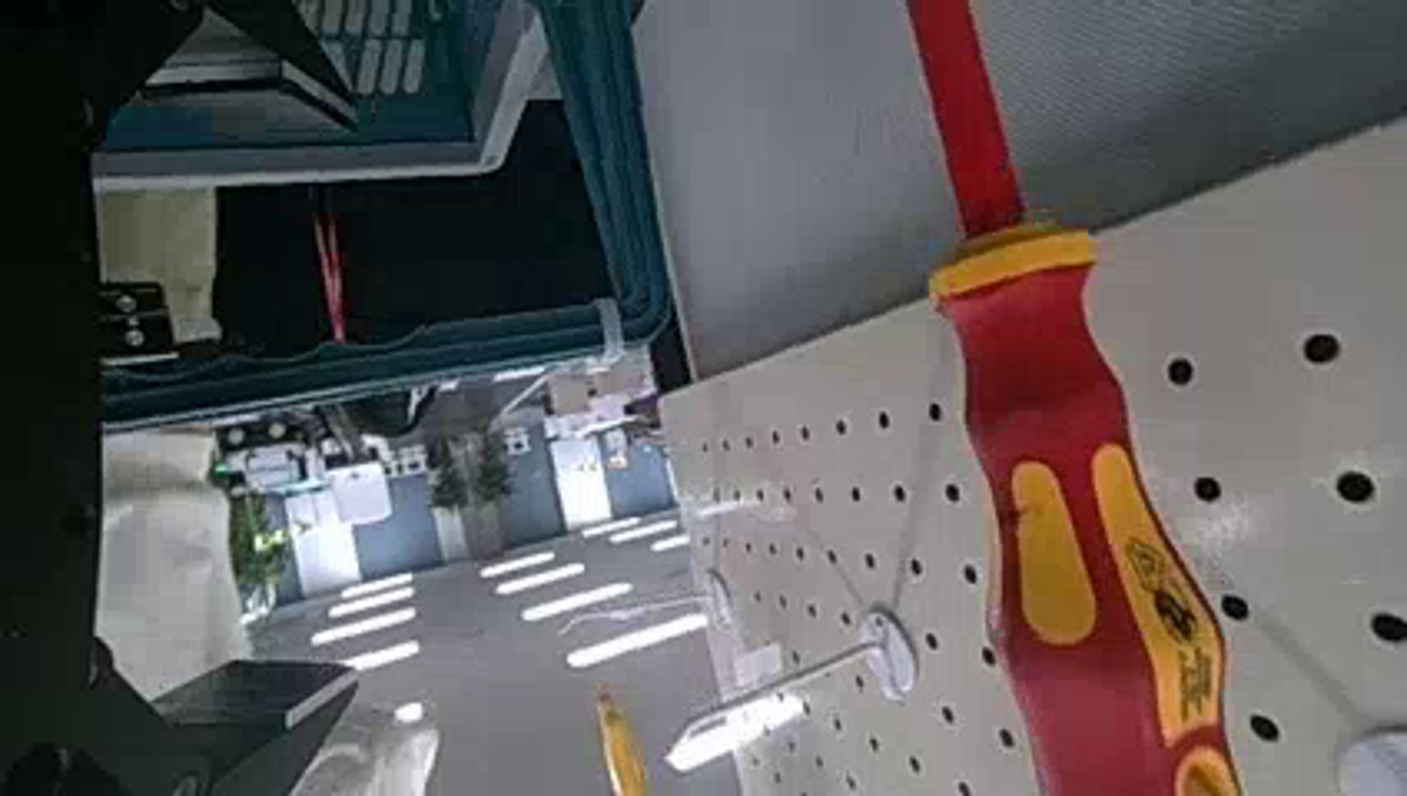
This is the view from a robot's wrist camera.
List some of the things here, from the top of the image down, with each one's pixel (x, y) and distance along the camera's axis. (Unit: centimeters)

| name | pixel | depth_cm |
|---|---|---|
| white pegboard | [1252, 330] | 15.5 |
| metal pegboard hook | [715, 592] | 45.7 |
| metal pegboard hook | [884, 645] | 29.6 |
| red and yellow screwdriver | [1113, 655] | 9.7 |

